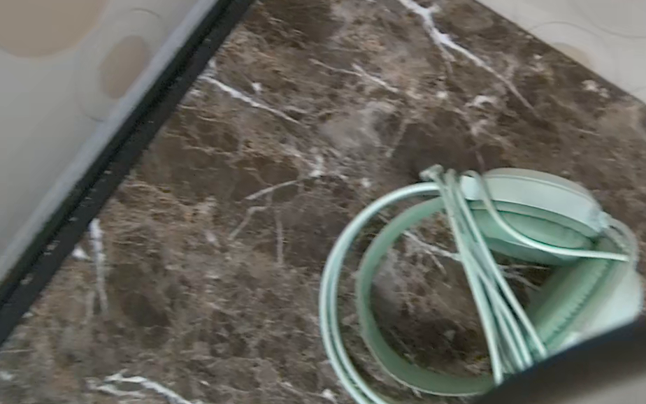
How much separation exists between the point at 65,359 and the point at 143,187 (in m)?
0.132

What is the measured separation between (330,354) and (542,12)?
1.096 ft

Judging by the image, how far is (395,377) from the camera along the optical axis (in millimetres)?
336

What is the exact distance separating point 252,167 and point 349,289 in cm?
12.7

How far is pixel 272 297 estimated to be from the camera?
1.281 ft

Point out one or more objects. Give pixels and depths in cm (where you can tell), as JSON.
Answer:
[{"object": "mint headphones", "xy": [463, 273]}, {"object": "marble table", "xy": [175, 286], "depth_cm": 39.8}]

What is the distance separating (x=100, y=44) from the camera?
1.363 ft

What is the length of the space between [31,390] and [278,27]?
0.331m

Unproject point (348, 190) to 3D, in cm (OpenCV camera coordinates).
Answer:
(2.5, -0.9, 40.4)

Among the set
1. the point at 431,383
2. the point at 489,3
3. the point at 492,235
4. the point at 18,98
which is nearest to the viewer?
the point at 492,235

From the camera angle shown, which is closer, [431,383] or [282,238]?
[431,383]

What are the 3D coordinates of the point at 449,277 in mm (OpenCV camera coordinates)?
(108, 59, 382)

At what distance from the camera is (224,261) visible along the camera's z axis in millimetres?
400

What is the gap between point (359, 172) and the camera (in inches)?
16.01

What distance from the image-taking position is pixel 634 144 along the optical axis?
1.291ft

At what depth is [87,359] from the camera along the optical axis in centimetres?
39.1

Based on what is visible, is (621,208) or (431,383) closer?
(431,383)

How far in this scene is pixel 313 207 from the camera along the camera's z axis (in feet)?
1.323
